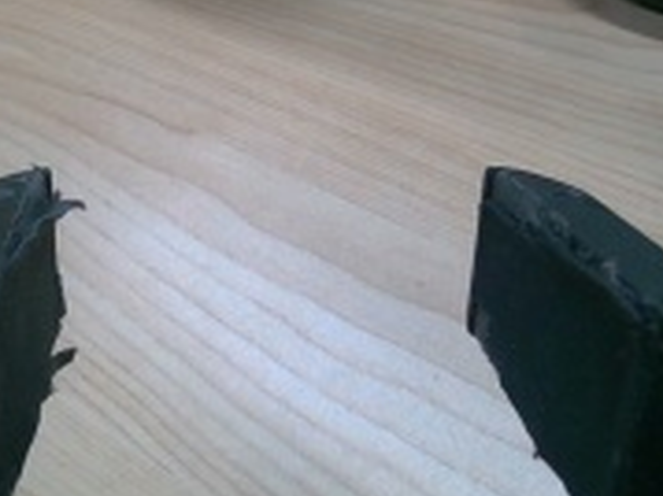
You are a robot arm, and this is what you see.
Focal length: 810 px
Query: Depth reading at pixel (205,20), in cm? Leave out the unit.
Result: 27.4
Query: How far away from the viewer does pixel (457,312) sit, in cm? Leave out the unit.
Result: 20.6
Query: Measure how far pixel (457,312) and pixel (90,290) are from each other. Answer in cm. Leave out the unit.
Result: 10.0
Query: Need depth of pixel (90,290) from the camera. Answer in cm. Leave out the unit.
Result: 22.4
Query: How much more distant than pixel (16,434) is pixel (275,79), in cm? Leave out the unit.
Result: 17.5
